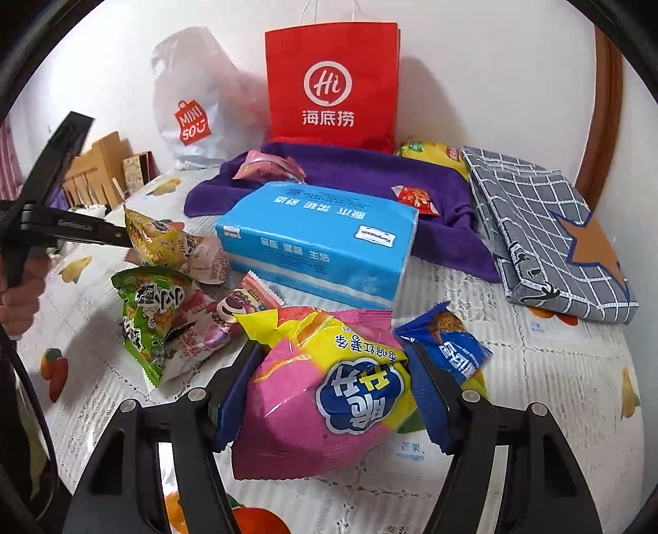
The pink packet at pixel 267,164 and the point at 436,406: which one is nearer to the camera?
From the camera's viewpoint, the closer of the pink packet at pixel 267,164 and the point at 436,406 is the point at 436,406.
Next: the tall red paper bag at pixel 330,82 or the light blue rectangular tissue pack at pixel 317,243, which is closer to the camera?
When the tall red paper bag at pixel 330,82 and the light blue rectangular tissue pack at pixel 317,243 are compared by distance to the camera, the closer is the light blue rectangular tissue pack.
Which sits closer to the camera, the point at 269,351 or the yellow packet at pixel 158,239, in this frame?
The point at 269,351 and the yellow packet at pixel 158,239 differ in depth, and the closer of them is the point at 269,351.
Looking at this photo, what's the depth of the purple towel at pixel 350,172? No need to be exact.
From the viewpoint of this photo, the purple towel at pixel 350,172 is 39 cm away.
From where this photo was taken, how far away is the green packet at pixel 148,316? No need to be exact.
The range from the camera to the green packet at pixel 148,316 is 13 cm.
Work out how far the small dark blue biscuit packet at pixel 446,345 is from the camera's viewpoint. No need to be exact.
The depth of the small dark blue biscuit packet at pixel 446,345 is 16 cm.
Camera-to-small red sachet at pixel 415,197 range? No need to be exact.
From where the picture was taken, the small red sachet at pixel 415,197 is about 29 cm away.
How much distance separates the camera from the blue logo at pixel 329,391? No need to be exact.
Along the camera's viewing axis, the blue logo at pixel 329,391 is 8 cm out.
